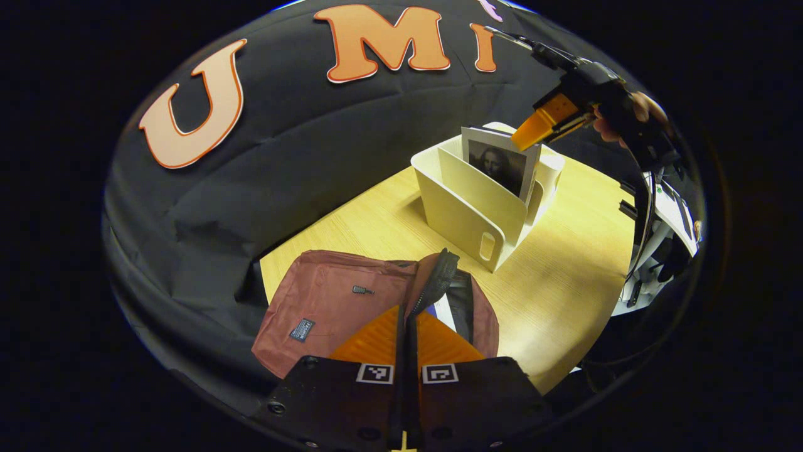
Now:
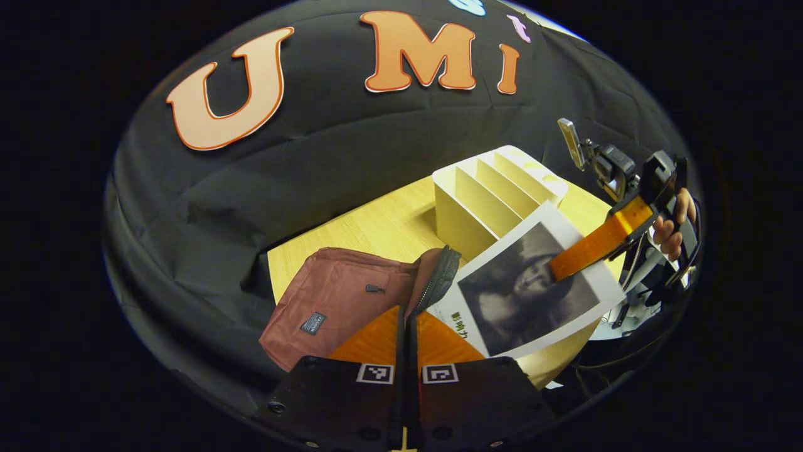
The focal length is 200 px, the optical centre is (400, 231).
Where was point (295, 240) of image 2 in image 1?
[285, 244]
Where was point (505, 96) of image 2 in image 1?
[485, 74]
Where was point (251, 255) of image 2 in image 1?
[244, 264]
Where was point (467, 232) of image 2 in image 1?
[457, 217]
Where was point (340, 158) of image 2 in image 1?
[314, 155]
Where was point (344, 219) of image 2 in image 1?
[331, 218]
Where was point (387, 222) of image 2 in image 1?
[375, 216]
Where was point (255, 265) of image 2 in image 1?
[249, 274]
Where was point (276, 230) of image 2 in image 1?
[264, 237]
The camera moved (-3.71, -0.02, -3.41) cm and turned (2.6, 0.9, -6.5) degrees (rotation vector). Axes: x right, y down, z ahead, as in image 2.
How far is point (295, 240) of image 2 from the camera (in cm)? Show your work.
Match in image 1: (285, 244)
Lens distortion: too large to triangulate
Depth by eye ≈ 58.5 cm
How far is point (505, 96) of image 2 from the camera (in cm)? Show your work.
Match in image 1: (485, 74)
Lens distortion: too large to triangulate
Depth by eye ≈ 53.6 cm
